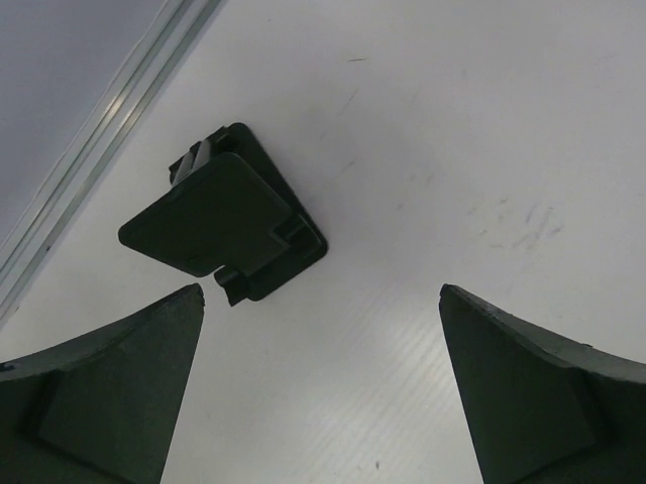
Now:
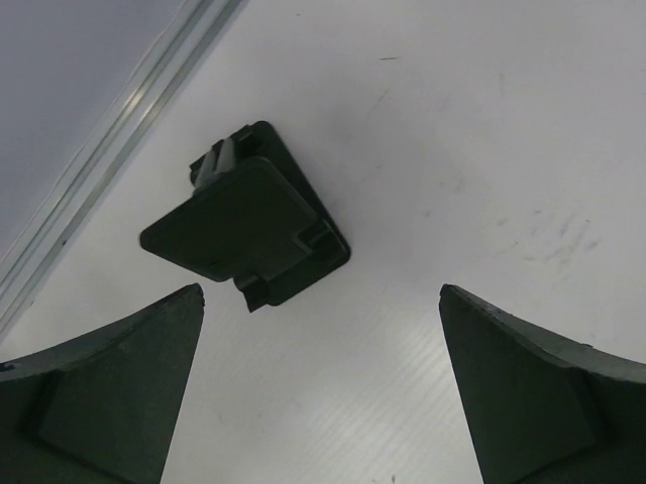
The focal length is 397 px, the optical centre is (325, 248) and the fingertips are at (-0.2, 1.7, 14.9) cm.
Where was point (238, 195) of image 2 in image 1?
[212, 191]
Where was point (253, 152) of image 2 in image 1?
[230, 153]
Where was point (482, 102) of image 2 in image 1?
[448, 98]
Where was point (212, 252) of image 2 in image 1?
[189, 247]
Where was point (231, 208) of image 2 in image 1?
[206, 203]
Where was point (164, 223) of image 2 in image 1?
[141, 219]
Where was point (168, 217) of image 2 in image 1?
[144, 213]
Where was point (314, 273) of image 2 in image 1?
[292, 267]
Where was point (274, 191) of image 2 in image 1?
[247, 186]
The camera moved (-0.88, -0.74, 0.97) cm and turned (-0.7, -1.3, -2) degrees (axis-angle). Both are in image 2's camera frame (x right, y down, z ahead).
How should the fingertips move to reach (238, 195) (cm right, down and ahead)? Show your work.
Match in image 1: (212, 191)
Lens distortion: small
With the camera's turn undone = (212, 191) rotated by (0.7, 1.3, 2) degrees = (224, 183)
Parallax in x = 224 − 238 = -14 px
Pixels from centre = 224 − 325 = -101 px
Depth = (focal length × move right − pixels from centre × move ahead) / parallax = (397 × (-0.88) − (-101) × 0.97) / (-14) = (-349.36 − (-97.97)) / (-14) = -251.39 / (-14) = 18.0 cm
Right of the camera = (x − centre x) × depth / focal length = (238 − 325) × 18.0 / 397 = -3.9 cm
Down from the camera = (y − centre y) × depth / focal length = (195 − 248) × 18.0 / 397 = -2.4 cm
Offset = (right, down, depth) − fingertips = (-3.9, -2.4, 18.0) − (-0.2, 1.7, 14.9) = (-3.7, -4.1, 3.1) cm
Between the fingers? no
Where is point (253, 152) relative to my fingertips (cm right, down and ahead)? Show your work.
Match in image 1: (230, 153)
Lens distortion: small
With the camera's turn undone = (230, 153) rotated by (0.7, 1.3, 2) degrees = (243, 145)
Parallax in x = 243 − 253 = -10 px
Pixels from centre = 243 − 325 = -82 px
Depth = (focal length × move right − pixels from centre × move ahead) / parallax = (397 × (-0.88) − (-82) × 0.97) / (-10) = (-349.36 − (-79.54)) / (-10) = -269.82 / (-10) = 27.0 cm
Right of the camera = (x − centre x) × depth / focal length = (253 − 325) × 27.0 / 397 = -4.9 cm
Down from the camera = (y − centre y) × depth / focal length = (152 − 248) × 27.0 / 397 = -6.5 cm
Offset = (right, down, depth) − fingertips = (-4.9, -6.5, 27.0) − (-0.2, 1.7, 14.9) = (-4.7, -8.2, 12.1) cm
Between the fingers? no
